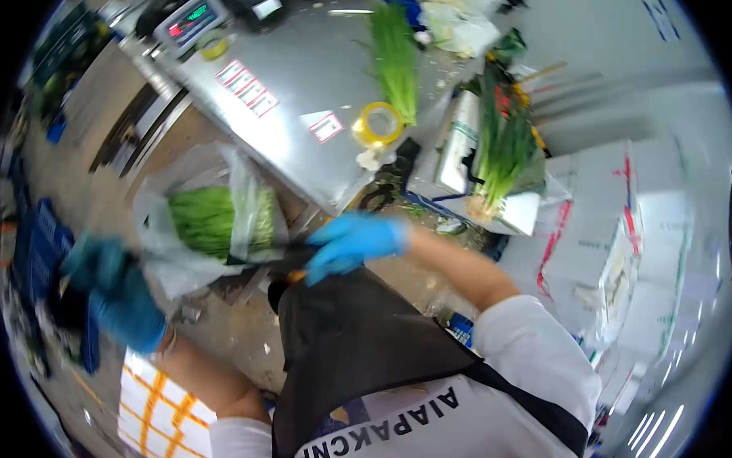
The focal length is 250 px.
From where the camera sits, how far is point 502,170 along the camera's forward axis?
2.842ft

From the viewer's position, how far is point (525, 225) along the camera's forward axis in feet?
3.297

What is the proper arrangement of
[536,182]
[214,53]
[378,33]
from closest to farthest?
[214,53] → [378,33] → [536,182]

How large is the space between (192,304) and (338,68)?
4.863ft

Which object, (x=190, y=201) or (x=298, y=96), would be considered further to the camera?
(x=190, y=201)

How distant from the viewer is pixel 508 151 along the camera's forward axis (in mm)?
873

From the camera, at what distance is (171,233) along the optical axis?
0.475m

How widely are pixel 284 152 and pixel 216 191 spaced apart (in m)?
0.279

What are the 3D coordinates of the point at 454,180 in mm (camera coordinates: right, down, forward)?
(321, -177, 855)

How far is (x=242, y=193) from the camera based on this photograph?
1.907 ft

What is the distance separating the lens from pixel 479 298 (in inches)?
14.71

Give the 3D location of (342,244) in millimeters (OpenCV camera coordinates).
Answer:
(-31, 21, 326)

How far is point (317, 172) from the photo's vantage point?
0.589 meters

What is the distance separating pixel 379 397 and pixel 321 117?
0.593m

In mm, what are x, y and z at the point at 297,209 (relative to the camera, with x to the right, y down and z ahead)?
(-230, -65, 808)

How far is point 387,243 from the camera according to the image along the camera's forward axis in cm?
33.1

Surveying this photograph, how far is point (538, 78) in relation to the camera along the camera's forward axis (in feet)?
4.226

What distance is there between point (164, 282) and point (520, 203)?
1.421 meters

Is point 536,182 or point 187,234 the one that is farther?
point 536,182

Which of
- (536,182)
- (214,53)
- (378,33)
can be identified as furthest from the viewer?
(536,182)

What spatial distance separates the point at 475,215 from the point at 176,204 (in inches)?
41.11

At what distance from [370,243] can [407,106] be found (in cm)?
46.4

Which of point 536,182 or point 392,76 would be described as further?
point 536,182
